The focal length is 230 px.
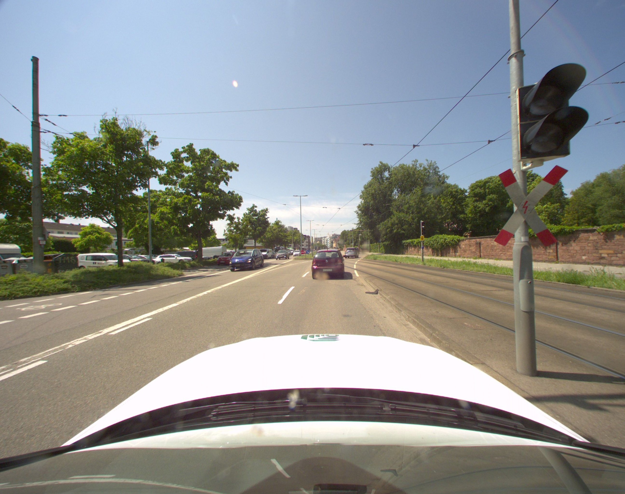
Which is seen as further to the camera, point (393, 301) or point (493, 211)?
point (493, 211)

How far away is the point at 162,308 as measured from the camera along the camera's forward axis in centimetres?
617

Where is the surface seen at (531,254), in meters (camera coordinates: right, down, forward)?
(14.89, 0.59, 16.22)

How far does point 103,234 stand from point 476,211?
88.6 m

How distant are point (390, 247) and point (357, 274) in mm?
36662

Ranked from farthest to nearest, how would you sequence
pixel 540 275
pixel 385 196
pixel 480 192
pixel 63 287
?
pixel 480 192 > pixel 385 196 > pixel 63 287 > pixel 540 275

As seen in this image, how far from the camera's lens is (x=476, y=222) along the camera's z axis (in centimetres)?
6711

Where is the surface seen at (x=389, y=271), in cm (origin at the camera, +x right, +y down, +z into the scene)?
(441, 153, 1420)

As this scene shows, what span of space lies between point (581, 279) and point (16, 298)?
20.4 metres

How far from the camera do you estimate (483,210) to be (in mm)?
65244

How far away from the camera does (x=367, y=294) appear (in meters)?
7.51

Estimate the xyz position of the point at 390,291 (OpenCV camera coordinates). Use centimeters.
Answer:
(229, 143, 734)

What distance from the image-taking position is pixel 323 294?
7609 mm

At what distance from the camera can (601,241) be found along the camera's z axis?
12134mm

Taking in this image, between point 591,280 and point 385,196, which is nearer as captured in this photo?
point 591,280

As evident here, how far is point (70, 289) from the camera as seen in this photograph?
33.8ft

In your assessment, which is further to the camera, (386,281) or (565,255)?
(565,255)

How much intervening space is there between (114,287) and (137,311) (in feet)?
25.4

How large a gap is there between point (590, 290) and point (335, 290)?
7513 millimetres

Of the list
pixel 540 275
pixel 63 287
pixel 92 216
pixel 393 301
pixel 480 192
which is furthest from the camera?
pixel 480 192

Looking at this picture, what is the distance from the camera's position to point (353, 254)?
115 feet

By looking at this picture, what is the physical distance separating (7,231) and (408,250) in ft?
177

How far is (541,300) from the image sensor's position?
5782 millimetres
